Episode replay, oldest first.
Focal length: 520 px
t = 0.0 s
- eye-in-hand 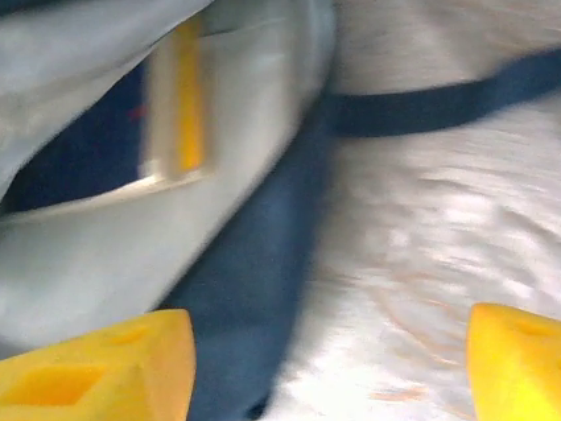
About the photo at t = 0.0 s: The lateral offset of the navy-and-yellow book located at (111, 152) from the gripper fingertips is 114mm to the left.
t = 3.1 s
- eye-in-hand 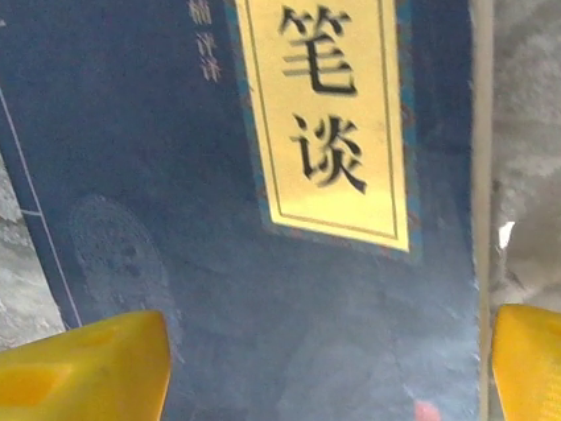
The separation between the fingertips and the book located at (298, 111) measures 42mm.
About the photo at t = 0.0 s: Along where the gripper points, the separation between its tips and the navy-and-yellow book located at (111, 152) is 169mm.
